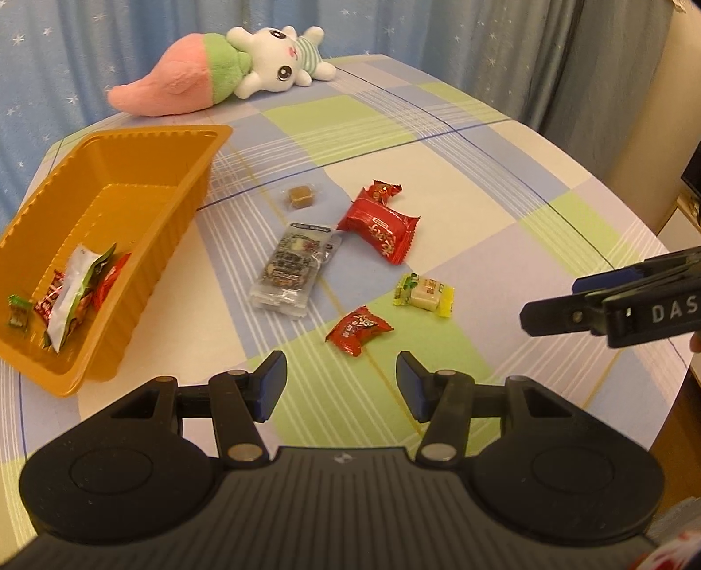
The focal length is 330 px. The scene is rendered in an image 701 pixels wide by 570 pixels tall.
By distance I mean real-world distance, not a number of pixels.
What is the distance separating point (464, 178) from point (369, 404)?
277 mm

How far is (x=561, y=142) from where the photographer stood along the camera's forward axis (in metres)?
1.071

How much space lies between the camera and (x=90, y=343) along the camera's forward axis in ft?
0.464

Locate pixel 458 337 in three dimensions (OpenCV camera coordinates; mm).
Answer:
(79, 38, 233)

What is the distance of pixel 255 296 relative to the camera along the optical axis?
0.227 meters

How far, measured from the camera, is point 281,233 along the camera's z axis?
286 mm

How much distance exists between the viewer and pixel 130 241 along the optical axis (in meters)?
0.266

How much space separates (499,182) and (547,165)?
12.6 cm

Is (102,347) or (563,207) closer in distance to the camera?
(102,347)

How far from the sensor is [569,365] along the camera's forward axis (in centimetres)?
21.9

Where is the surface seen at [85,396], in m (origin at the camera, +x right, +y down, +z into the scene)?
(-0.199, 0.086, 0.179)

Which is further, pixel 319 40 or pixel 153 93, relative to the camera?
pixel 319 40

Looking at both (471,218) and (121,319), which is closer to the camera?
(121,319)

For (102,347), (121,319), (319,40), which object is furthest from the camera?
(319,40)

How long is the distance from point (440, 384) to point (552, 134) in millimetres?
1464

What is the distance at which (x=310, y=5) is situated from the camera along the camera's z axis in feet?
1.841

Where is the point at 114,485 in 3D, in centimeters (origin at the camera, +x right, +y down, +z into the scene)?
(-4.5, 3.9, 4.2)

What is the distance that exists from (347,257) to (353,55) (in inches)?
25.09

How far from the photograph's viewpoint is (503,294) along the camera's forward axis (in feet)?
0.847

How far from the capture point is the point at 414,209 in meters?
0.314

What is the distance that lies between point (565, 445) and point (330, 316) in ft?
0.636

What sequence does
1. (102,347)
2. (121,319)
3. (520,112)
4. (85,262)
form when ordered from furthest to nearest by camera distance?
(520,112) → (85,262) → (121,319) → (102,347)

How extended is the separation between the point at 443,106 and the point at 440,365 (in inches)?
17.39
